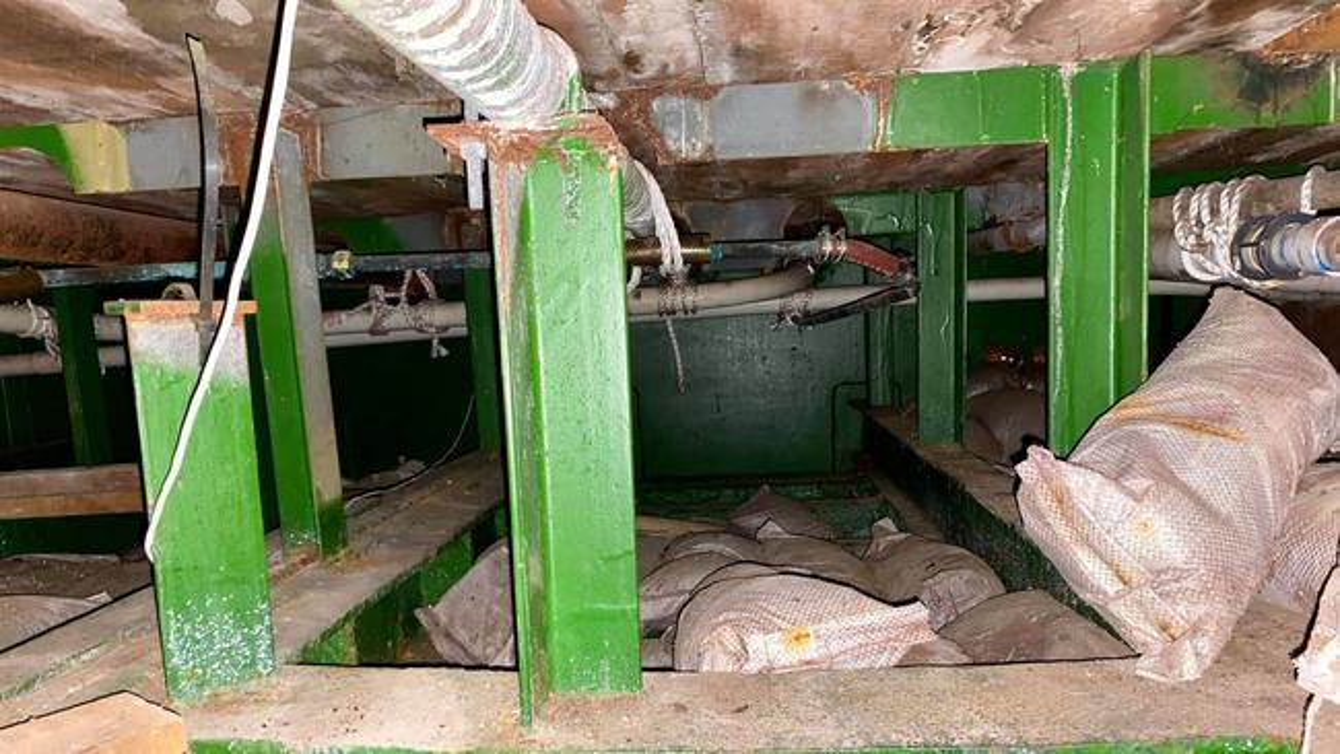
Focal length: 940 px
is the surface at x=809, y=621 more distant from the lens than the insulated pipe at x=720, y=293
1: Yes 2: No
2: No
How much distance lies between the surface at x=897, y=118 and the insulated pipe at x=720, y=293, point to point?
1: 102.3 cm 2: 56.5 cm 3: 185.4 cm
1: 102.3 cm
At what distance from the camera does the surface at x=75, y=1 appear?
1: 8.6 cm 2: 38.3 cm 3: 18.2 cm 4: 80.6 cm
4: 80.6 cm
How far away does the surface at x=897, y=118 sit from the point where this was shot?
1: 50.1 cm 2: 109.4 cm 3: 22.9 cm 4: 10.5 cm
2: 109.4 cm
